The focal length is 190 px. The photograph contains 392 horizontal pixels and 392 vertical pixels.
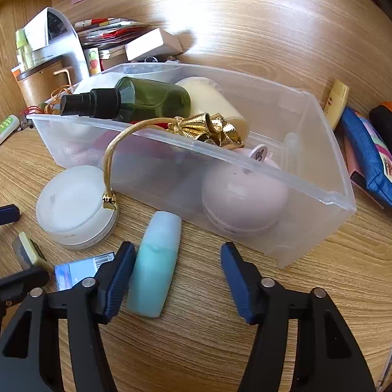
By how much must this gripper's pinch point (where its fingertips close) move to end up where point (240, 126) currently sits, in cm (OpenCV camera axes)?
(5.0, -9.7, 1.8)

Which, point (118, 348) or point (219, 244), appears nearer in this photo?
point (118, 348)

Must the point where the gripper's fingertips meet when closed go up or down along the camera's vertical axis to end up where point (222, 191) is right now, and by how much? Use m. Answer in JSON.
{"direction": "up", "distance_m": 0.042}

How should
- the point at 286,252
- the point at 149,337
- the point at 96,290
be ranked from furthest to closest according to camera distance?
the point at 286,252 → the point at 149,337 → the point at 96,290

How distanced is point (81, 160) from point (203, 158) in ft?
0.39

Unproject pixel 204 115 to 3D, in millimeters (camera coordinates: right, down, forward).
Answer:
(5, -39, 84)

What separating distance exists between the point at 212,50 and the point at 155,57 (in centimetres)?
10.2

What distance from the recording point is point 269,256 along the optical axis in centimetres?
12.6

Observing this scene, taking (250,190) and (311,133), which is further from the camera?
(311,133)

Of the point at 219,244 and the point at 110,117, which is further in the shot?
the point at 219,244

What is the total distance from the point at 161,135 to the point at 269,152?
0.522ft

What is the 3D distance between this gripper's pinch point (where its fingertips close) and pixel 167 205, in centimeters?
3.4

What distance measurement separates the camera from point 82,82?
0.423ft

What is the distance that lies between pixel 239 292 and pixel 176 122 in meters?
0.09

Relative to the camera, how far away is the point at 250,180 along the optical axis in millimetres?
78

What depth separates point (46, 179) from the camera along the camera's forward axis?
16.0 cm

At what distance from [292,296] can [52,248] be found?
168 mm

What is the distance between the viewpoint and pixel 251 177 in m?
0.08

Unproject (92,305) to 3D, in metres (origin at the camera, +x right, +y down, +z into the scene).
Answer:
(-0.042, 0.046, 0.059)

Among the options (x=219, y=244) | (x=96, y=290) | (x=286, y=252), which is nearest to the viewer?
(x=96, y=290)

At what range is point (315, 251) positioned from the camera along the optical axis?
0.13m

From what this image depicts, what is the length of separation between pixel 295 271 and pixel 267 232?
5.3 cm

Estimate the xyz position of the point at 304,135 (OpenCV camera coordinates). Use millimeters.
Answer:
(118, -65, 169)

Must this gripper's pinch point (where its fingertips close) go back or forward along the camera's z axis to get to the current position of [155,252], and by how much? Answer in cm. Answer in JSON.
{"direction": "back", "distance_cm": 1.9}

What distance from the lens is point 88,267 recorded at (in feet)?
0.34

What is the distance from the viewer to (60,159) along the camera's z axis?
15.9 centimetres

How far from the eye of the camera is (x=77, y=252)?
0.12 meters
